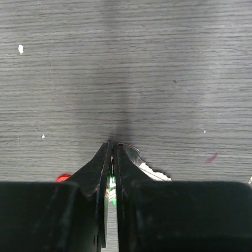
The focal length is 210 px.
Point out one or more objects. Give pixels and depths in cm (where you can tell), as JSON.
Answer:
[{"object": "green key", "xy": [113, 184]}, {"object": "red key", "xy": [63, 178]}, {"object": "silver blade", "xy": [152, 170], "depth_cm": 15.6}, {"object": "table", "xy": [157, 63], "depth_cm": 12.8}]

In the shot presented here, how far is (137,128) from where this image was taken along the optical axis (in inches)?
5.70

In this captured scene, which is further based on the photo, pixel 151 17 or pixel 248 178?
pixel 248 178

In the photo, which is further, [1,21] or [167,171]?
[167,171]

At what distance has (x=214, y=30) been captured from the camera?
0.395 feet

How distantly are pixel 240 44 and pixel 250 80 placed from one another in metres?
0.022

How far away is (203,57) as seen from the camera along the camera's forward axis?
12.6 centimetres

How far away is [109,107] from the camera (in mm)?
140

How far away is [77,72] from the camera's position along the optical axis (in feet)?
0.435

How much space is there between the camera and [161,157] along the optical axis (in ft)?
0.499

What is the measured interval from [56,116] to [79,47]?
0.164 ft

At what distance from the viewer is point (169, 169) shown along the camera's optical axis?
0.156 m

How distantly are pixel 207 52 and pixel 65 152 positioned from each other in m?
0.118

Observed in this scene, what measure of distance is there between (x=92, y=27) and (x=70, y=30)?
0.046 feet

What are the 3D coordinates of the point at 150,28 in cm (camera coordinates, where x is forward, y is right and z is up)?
(12.1, 1.4, 5.7)

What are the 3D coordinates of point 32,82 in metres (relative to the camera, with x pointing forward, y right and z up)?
(0.136, -0.064, 0.029)

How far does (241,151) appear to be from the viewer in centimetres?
14.7
